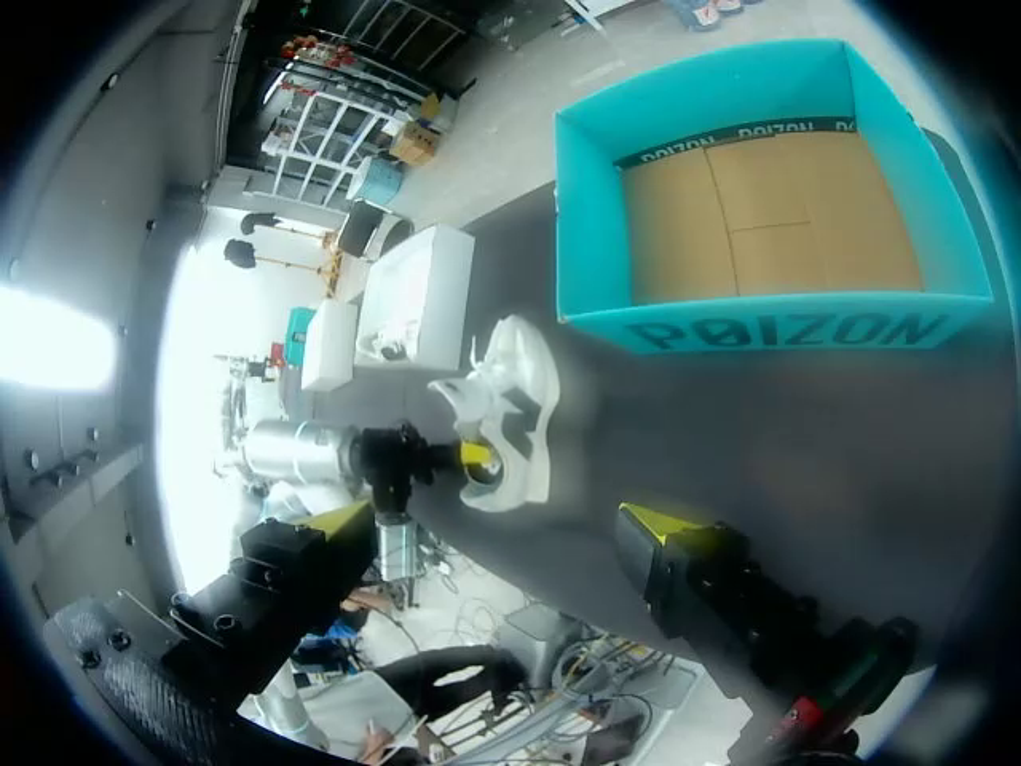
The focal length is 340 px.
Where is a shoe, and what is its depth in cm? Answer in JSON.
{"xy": [504, 402], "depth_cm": 44.9}
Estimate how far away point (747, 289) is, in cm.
28.5
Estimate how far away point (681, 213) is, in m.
0.341
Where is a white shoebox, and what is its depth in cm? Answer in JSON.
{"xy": [409, 304], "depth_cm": 71.3}
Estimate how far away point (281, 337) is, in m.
3.719
